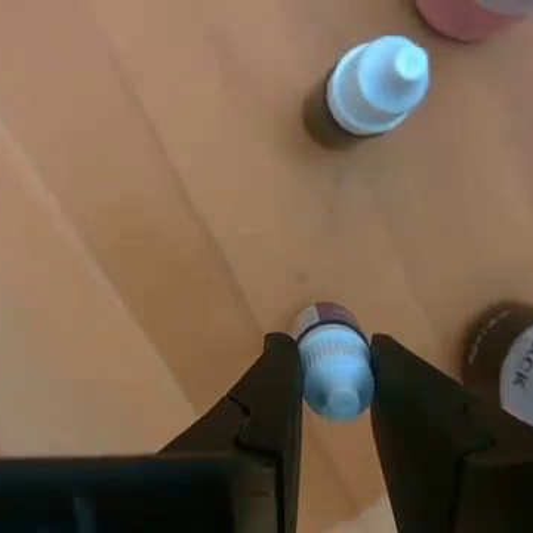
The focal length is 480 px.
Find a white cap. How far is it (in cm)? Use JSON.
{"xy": [379, 80], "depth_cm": 8.7}
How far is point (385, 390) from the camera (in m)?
0.09
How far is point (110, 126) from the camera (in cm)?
12.3
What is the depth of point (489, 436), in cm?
6.2
